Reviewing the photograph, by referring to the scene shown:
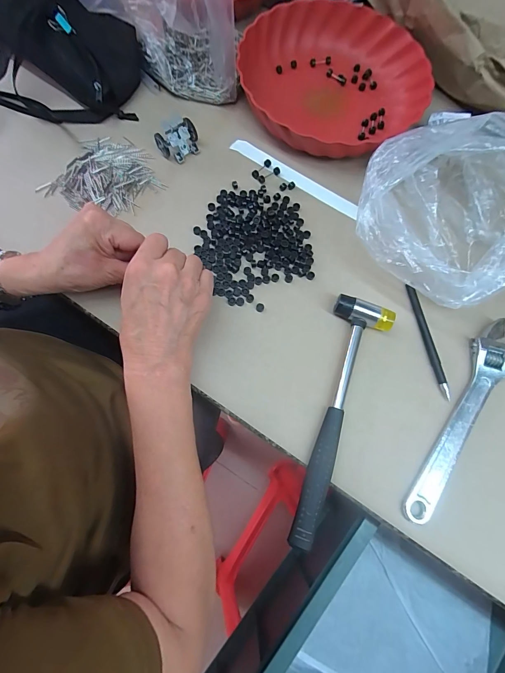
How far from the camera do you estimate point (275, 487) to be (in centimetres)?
84.7

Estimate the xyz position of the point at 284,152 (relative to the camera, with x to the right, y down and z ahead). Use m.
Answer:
(0.042, -0.242, 0.425)

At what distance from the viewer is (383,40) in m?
0.447

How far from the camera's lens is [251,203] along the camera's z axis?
15.42 inches

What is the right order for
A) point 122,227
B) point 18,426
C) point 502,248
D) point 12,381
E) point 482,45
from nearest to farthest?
point 18,426, point 12,381, point 122,227, point 502,248, point 482,45

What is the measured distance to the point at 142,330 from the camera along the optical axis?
0.270 meters

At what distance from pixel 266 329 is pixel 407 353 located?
0.512 ft

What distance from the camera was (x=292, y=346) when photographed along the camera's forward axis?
352 millimetres

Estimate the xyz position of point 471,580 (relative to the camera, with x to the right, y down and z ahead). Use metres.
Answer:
(0.204, 0.227, 0.301)

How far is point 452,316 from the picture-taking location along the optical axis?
37.1 centimetres

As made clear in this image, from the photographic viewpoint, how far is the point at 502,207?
0.378 meters

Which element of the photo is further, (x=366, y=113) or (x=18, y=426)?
(x=366, y=113)

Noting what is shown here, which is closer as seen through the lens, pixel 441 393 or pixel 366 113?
pixel 441 393

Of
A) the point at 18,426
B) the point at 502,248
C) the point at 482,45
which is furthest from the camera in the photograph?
the point at 482,45

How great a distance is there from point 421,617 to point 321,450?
416mm

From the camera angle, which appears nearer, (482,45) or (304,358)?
(304,358)

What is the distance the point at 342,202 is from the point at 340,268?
0.299ft

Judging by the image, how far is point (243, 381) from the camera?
338mm

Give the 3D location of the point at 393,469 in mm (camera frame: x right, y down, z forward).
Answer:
(140, 133, 322)

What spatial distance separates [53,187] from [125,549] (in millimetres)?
413

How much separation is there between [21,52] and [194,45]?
0.210 meters

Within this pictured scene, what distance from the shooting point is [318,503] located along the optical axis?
0.973ft

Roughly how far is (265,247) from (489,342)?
26.7 cm
